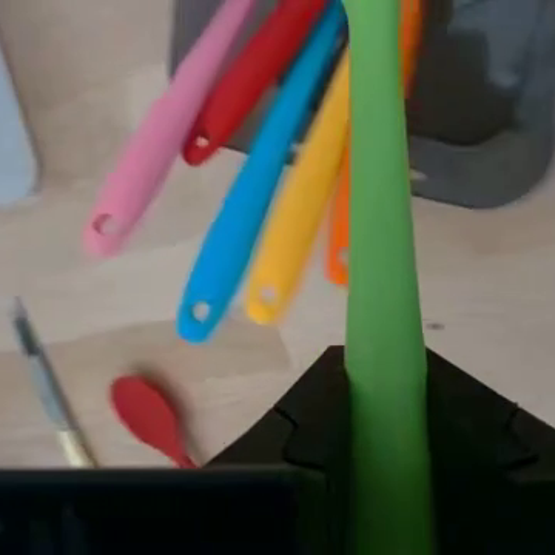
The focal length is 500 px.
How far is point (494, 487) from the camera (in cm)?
6.0
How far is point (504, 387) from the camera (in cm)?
28.4
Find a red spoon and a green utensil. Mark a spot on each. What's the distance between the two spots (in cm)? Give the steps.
Red spoon: at (144, 409), depth ~ 34.4 cm
Green utensil: at (387, 352), depth ~ 8.7 cm
Difference across the image ~ 15.5 cm
Depth difference = 34.4 - 8.7 = 25.7 cm
Total distance = sqrt(difference across the image**2 + depth difference**2) = sqrt(15.5**2 + 25.7**2) = 30.0 cm
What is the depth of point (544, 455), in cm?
6.1
